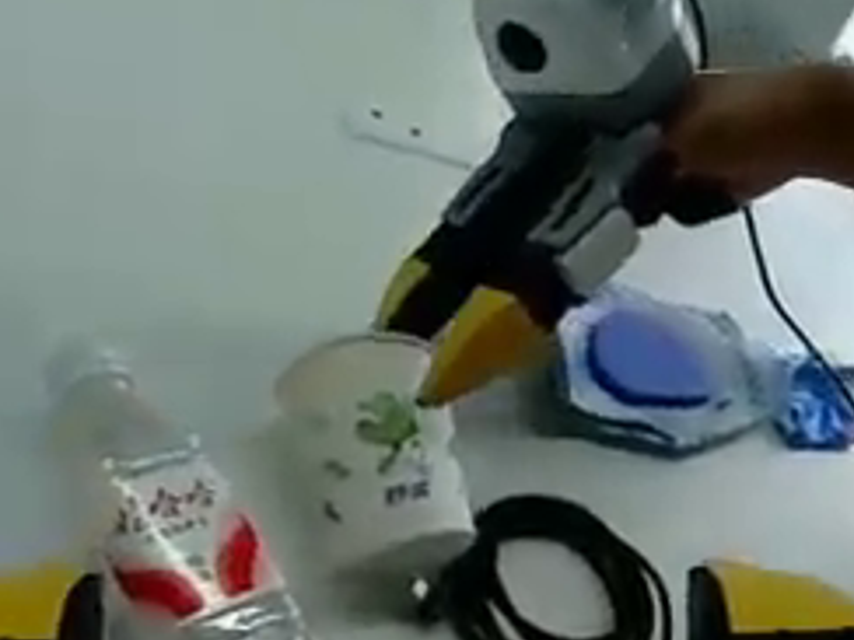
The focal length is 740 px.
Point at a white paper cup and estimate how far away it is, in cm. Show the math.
Position in the image: (369, 452)
Edge pixels: (344, 337), (403, 575)
Apparent span = sqrt((403 - 344)**2 + (575 - 337)**2) = 245 px
Actual span ~ 9.2 cm
Distance from the camera = focal length * actual span / apparent span = 740 * 9.2 / 245 = 27.8 cm
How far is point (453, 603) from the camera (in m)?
0.273
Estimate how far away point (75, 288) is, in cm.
31.7
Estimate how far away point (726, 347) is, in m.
0.498
